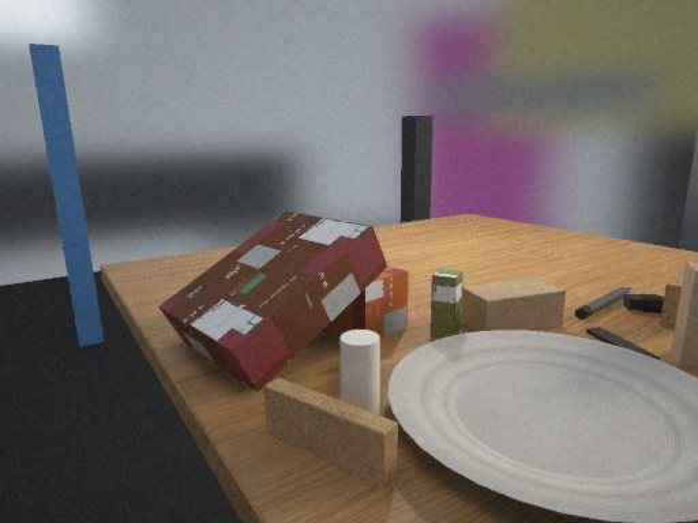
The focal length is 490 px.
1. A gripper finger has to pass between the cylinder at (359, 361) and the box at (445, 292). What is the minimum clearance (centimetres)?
16.1 cm
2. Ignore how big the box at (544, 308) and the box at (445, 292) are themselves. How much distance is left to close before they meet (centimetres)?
1.4 cm
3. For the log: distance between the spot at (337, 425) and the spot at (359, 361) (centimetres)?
4.6 cm
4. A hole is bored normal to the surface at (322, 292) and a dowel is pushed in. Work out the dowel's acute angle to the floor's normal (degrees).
90°
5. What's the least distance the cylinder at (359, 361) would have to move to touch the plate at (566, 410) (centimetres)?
0.7 cm
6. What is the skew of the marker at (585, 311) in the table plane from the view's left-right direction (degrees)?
41°
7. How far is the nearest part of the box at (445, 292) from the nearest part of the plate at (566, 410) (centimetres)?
2.6 cm
